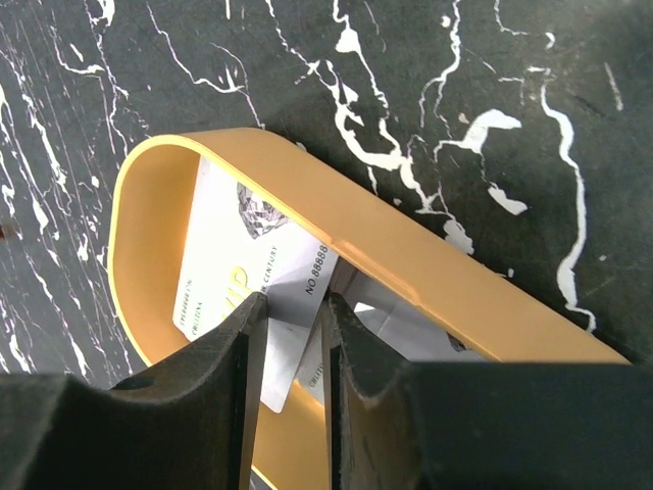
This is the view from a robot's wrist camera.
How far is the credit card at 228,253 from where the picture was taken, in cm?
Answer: Roughly 15.6 centimeters from the viewpoint.
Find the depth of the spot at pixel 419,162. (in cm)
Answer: The camera is 13.6 centimeters from the spot at pixel 419,162.
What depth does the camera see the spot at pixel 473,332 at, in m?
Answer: Its depth is about 0.099 meters.
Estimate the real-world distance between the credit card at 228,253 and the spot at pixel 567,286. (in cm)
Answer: 10.7 centimeters
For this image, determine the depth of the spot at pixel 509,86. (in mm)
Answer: 117 millimeters from the camera.
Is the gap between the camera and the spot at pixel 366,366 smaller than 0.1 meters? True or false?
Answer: true
